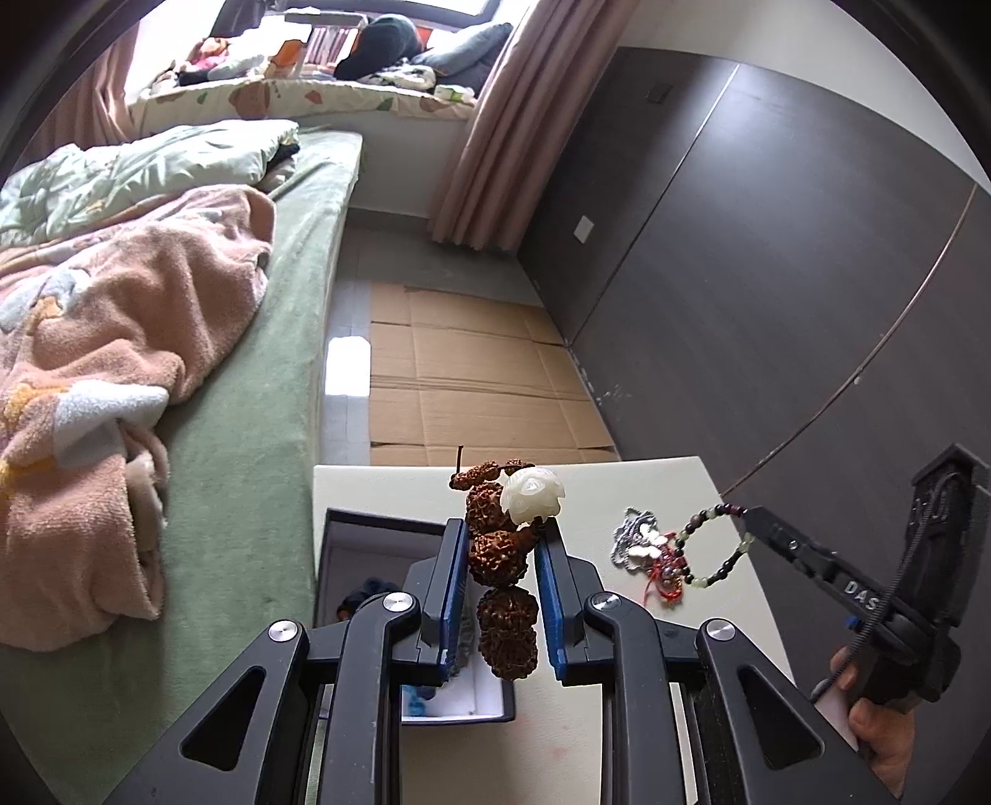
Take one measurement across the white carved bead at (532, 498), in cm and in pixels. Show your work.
True size ≈ 1.6 cm
Endpoints: (528, 467), (535, 518)
Size in pixels = √((535 − 528)² + (518 − 467)²) = 51 px
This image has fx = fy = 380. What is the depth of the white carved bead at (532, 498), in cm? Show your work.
Depth = focal length × true size / size in pixels = 380 × 1.6 / 51 = 11.9 cm
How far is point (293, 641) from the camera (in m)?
0.060
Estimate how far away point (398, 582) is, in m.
0.231
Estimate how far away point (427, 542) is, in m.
0.226
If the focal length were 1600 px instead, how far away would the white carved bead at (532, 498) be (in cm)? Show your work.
Depth = focal length × true size / size in pixels = 1600 × 1.6 / 51 = 50.2 cm
